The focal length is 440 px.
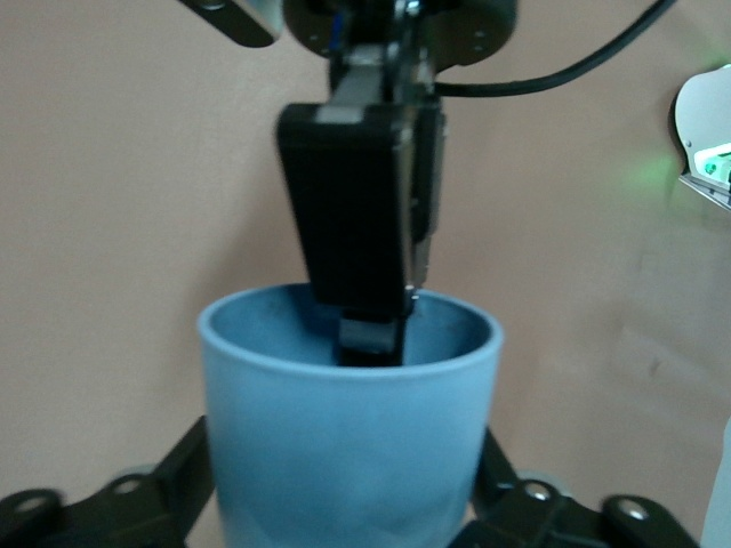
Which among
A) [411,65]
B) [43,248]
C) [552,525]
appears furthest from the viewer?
[43,248]

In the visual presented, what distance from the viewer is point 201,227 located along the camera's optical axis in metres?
0.452

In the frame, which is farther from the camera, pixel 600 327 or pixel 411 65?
pixel 600 327

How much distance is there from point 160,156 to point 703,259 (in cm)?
74.0

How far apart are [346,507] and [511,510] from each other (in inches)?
1.46

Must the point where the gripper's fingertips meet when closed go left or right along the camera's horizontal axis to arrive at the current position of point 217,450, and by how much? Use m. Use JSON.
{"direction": "left", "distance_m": 0.028}

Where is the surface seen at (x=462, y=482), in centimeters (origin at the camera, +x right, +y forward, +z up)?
(2.4, 11.4, -5.3)

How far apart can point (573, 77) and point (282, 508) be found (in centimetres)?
27.0

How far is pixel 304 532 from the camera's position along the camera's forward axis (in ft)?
0.336

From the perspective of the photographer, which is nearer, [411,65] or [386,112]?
[386,112]

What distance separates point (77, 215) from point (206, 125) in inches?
6.03

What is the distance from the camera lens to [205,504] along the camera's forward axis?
0.139 meters

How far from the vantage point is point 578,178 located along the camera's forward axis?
1.939ft

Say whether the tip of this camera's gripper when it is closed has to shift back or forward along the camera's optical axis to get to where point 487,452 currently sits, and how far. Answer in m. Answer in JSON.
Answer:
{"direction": "back", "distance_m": 0.038}

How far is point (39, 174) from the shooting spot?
41.3 centimetres

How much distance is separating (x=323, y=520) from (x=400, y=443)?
0.026m

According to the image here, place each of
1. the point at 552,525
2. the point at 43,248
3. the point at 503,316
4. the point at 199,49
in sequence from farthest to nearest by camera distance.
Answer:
the point at 503,316
the point at 199,49
the point at 43,248
the point at 552,525

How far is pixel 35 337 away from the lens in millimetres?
405

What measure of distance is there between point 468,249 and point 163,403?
37.5 centimetres

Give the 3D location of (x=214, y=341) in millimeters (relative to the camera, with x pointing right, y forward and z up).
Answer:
(-35, 101, -14)

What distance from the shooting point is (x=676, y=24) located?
25.87 inches

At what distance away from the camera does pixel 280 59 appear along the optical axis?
0.485m

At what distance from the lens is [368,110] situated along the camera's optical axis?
0.106m

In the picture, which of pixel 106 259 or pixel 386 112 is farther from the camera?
pixel 106 259

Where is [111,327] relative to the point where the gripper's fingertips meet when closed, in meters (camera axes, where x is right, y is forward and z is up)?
(-0.238, 0.259, 0.016)

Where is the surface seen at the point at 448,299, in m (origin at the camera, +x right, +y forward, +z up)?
(0.027, 0.151, -0.007)

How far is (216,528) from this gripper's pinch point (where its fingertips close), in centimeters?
36.7
